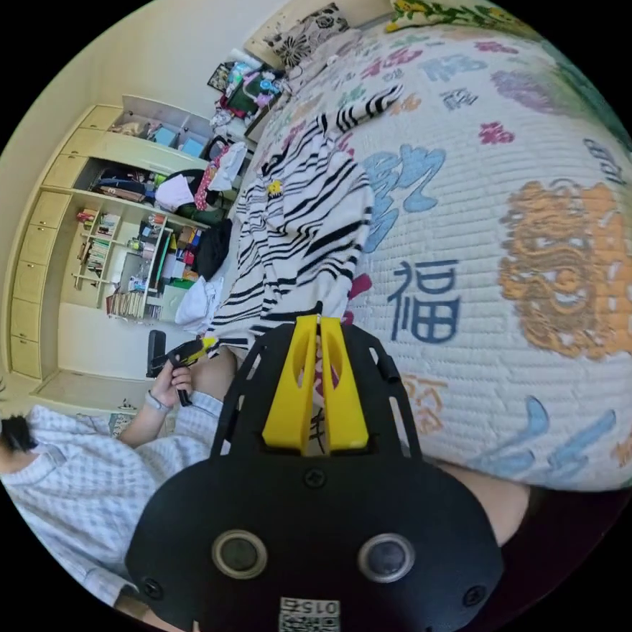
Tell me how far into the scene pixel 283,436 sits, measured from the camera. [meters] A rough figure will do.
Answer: 0.06 meters
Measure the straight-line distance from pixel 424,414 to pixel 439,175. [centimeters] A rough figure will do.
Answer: 26 centimeters
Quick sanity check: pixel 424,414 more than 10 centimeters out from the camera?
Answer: yep
